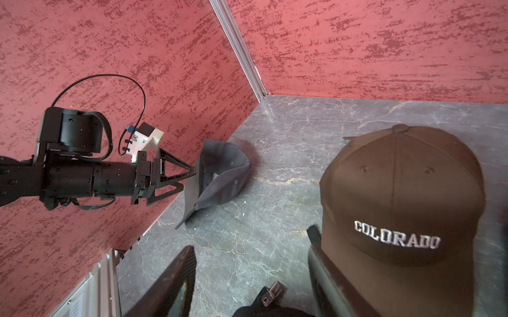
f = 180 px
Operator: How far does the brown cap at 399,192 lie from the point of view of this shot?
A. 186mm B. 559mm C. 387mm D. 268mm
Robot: A.
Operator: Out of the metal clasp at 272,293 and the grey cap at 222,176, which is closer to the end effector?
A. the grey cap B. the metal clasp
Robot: B.
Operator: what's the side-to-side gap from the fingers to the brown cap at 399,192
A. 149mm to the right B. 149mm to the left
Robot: A.
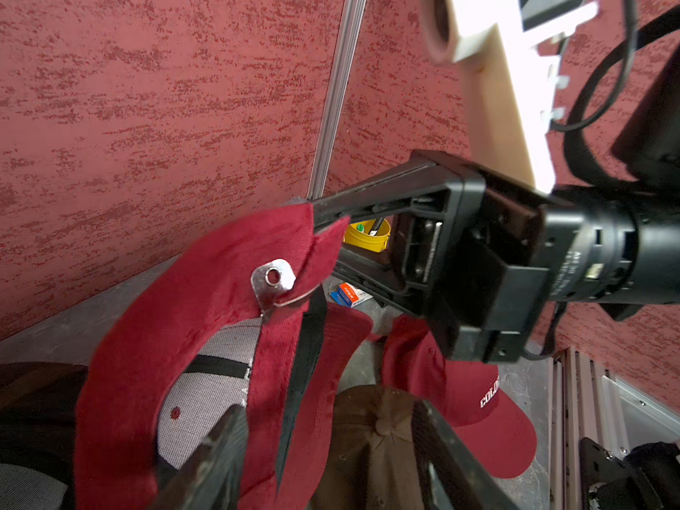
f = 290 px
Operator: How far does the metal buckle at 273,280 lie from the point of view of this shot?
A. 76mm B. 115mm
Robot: B.
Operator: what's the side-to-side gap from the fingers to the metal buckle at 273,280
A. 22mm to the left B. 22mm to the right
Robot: A.
